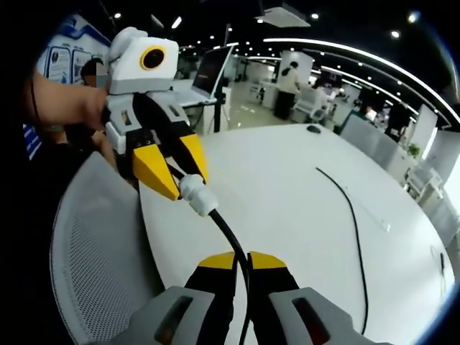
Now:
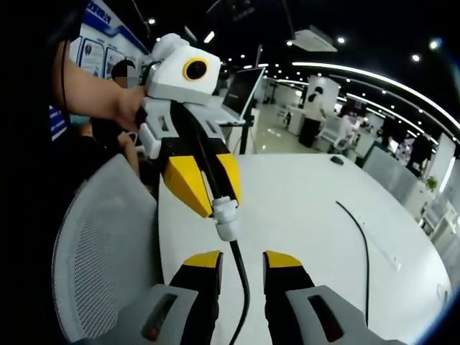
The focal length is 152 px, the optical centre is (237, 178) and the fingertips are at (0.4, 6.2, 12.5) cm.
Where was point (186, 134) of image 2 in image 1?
[149, 123]
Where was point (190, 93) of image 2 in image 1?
[151, 82]
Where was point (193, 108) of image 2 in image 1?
[156, 95]
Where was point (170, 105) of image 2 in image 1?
[133, 98]
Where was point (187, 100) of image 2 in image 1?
[150, 89]
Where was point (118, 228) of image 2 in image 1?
[106, 227]
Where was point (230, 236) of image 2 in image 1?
[203, 206]
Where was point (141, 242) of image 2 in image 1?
[130, 235]
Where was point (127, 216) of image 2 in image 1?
[113, 214]
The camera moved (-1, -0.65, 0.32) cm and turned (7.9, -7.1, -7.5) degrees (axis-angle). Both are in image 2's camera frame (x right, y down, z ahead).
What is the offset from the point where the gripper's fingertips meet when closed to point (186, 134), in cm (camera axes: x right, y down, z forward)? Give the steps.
Match in image 1: (149, 123)
Lens distortion: too large to triangulate
Estimated depth ≈ 13.4 cm
Right of the camera ≈ -4.8 cm
Down from the camera ≈ -4.2 cm
Offset = (right, down, depth) - fingertips = (-4.8, -4.2, 13.4) - (0.4, 6.2, 12.5) = (-5.2, -10.4, 0.9) cm
Would closing now pinch that exact spot? no
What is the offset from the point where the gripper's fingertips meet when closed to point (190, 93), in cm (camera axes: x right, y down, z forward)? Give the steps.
Match in image 1: (151, 82)
Lens distortion: too large to triangulate
Estimated depth ≈ 14.1 cm
Right of the camera ≈ -5.0 cm
Down from the camera ≈ -9.2 cm
Offset = (right, down, depth) - fingertips = (-5.0, -9.2, 14.1) - (0.4, 6.2, 12.5) = (-5.4, -15.4, 1.6) cm
Would closing now pinch that exact spot? no
